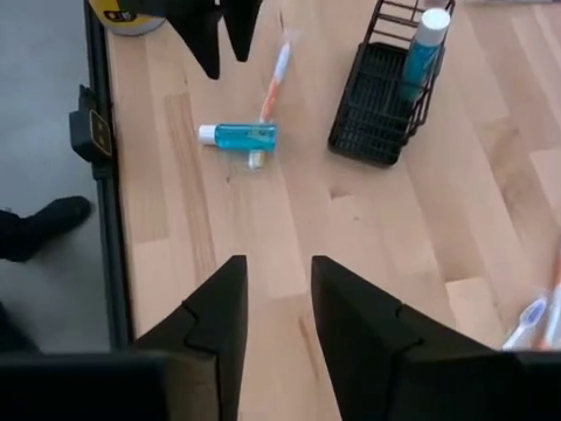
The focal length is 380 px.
distance the surface at x=537, y=280 and the surface at x=78, y=302
Report lengths in centimeters.

124.5 centimeters

Out of the surface at x=206, y=163 and the surface at x=311, y=388, which one is the farther away?

Looks like the surface at x=206, y=163.

What's the range from the camera to the surface at x=247, y=143? Report lengths in centimeters.

Maybe 42.9 centimeters.

Estimate the camera's range to the surface at x=191, y=282. Report lengths in centimeters.

Its depth is about 40.6 centimeters.

What's the distance from my viewpoint to the surface at x=537, y=280? Report lengths in centimeters.

About 42.0 centimeters.

The surface at x=78, y=302 vs the surface at x=156, y=289: is the first one farther from the camera? (Y/N)

Y

Please give distance of the surface at x=156, y=289 from the surface at x=247, y=143. Report lengths in centimeters.

It comes to 19.1 centimeters.

